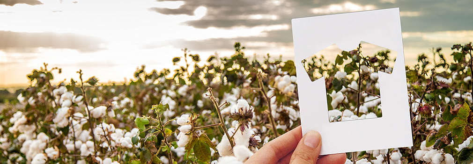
* **lens-to-plant stem at 87,109 distance:** 1.82 m
* **the branch at 269,104 z distance from camera:** 1.75 m
